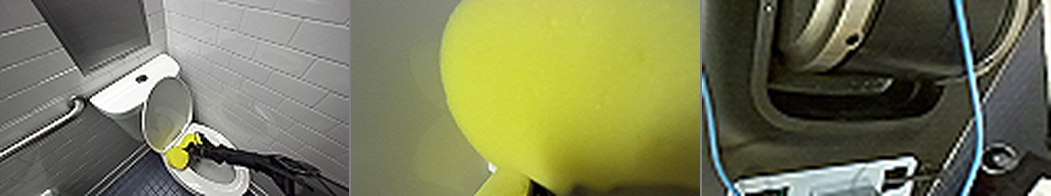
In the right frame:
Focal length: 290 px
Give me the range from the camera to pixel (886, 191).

327 millimetres

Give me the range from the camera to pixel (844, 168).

280 millimetres

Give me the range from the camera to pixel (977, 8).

210 millimetres

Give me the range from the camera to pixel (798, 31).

170 millimetres

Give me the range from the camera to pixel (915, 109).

317 millimetres

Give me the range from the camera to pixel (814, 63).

175 millimetres

